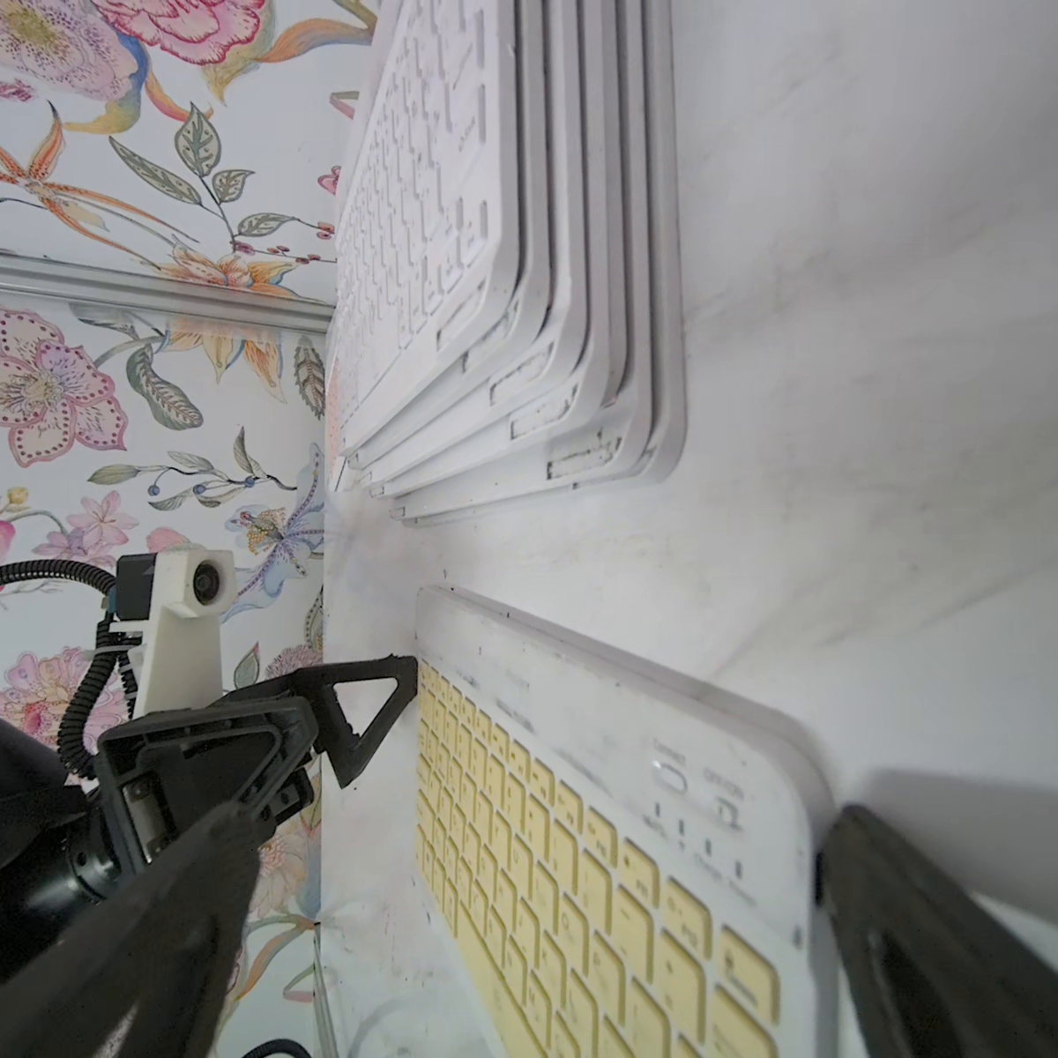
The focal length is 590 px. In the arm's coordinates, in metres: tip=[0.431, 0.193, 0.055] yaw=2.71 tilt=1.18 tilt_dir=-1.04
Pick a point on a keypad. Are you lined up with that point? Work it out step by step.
Keypad: pixel (590, 860)
Going straight down, the gripper lands at: (719, 805)
Offset right in the image ≈ -0.046 m
Offset up in the image ≈ -0.027 m
Image right, in the arm's axes = (cos(yaw), sin(yaw)) = (cos(2.71), sin(2.71)) = (-0.908, 0.418)
Image up, in the arm's axes = (-sin(yaw), cos(yaw)) = (-0.418, -0.908)
Move = offset right · image right + offset up · image up = -0.046 · (-0.908, 0.418) + (-0.027) · (-0.418, -0.908) = (0.053, 0.005) m
Target = tip + move = (0.431, 0.193) + (0.053, 0.005) = (0.484, 0.198) m
Length of the move = √(0.053² + 0.005²) = 0.053 m
Lined up (within 0.02 m)? 0.053 ≥ 0.02, so no
